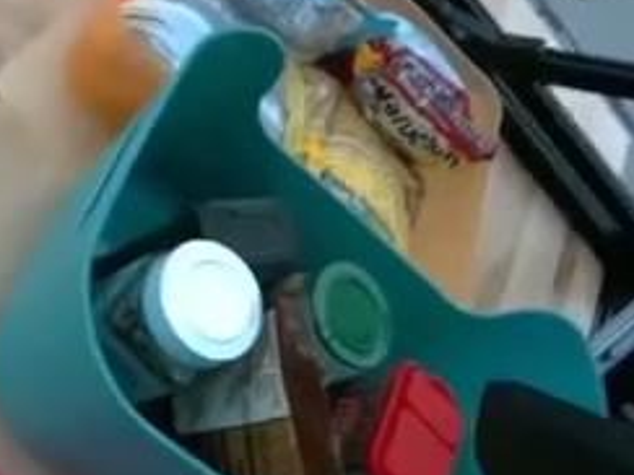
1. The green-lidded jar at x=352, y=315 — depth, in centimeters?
35.0
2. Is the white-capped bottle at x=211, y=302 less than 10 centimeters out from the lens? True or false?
false
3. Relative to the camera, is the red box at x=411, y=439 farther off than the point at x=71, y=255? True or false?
true
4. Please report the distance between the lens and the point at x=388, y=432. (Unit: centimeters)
38.3
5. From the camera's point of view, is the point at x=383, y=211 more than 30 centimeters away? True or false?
true
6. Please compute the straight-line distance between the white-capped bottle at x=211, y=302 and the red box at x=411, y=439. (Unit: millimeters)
139
